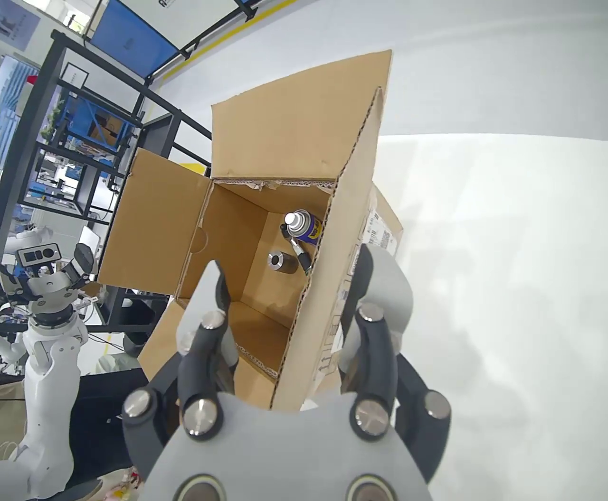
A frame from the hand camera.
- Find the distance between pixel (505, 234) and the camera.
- 27.4 cm
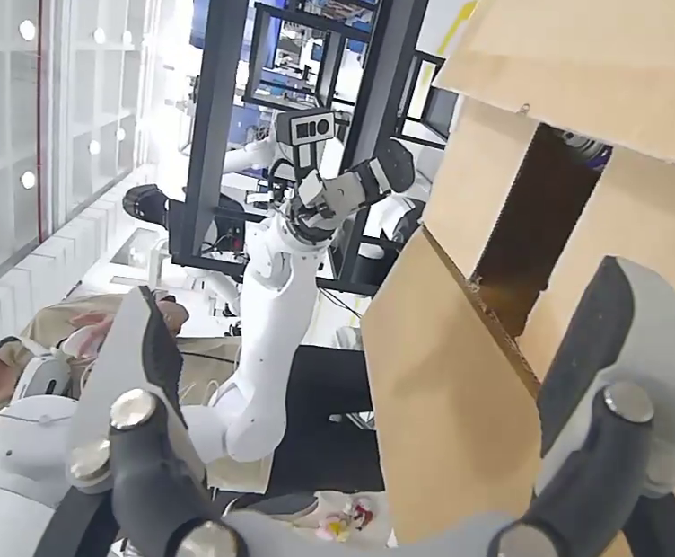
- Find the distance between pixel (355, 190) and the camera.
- 49.6 cm
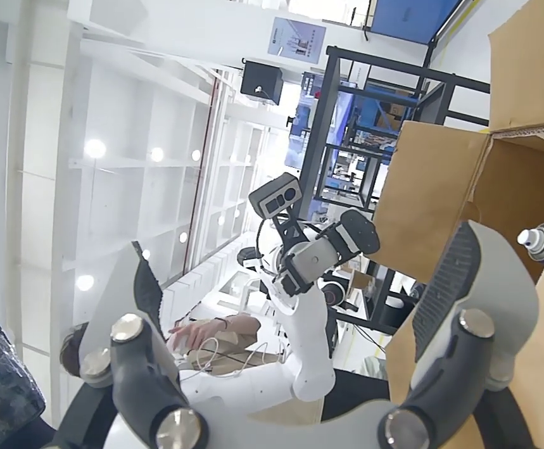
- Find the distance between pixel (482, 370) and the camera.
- 6.4 cm
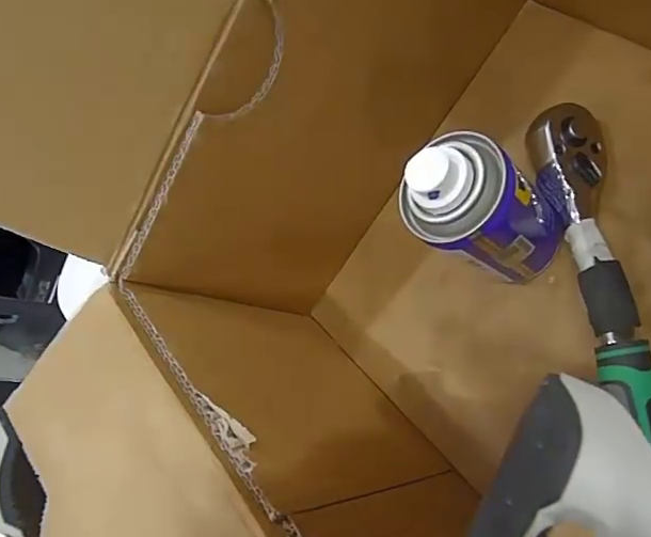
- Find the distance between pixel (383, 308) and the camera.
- 33.3 cm
